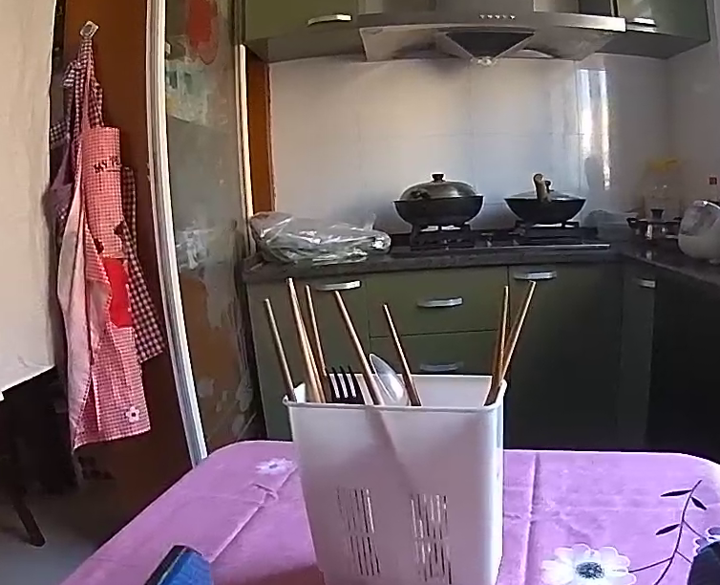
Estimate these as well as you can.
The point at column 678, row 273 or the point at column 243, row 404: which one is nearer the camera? I'd say the point at column 678, row 273.
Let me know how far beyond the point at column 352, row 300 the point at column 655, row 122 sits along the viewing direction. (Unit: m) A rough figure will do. 0.3 m more distance.
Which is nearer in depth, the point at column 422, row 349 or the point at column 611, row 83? It's the point at column 422, row 349.
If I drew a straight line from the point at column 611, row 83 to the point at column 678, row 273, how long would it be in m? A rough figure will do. About 1.3 m, straight-line.
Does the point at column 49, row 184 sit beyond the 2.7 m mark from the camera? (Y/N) N
